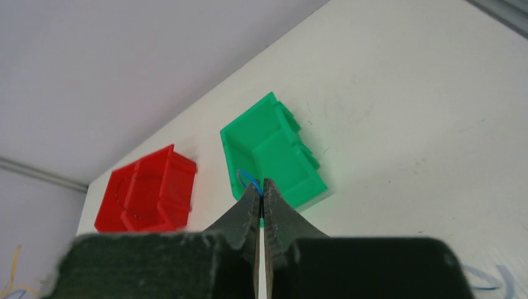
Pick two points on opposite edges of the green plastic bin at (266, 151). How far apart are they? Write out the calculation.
Physical span ≈ 12.4 cm
Edges: (229, 177), (301, 140)
Span in pixels = sqrt((301 - 229)^2 + (177 - 140)^2) = 81 px
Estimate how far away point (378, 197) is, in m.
0.35
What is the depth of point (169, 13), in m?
0.58
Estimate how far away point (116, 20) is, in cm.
57.4
